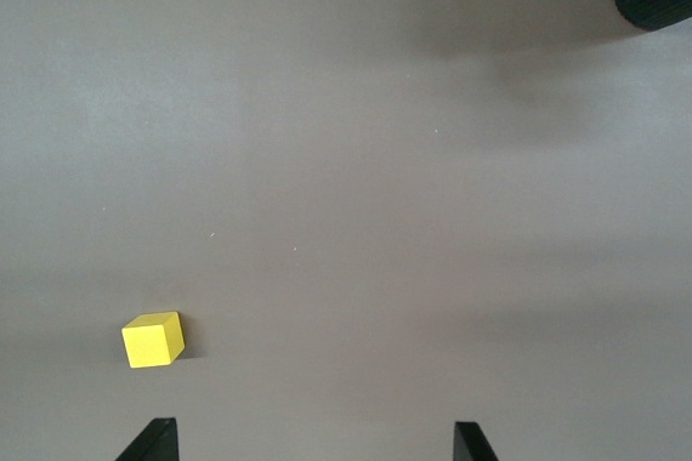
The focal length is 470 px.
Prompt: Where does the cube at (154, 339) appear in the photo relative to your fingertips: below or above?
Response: Above

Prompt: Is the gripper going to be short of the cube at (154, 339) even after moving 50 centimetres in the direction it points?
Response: No

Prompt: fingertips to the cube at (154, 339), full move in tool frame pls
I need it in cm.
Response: left by 21.0, then down by 7.0, then forward by 36.5

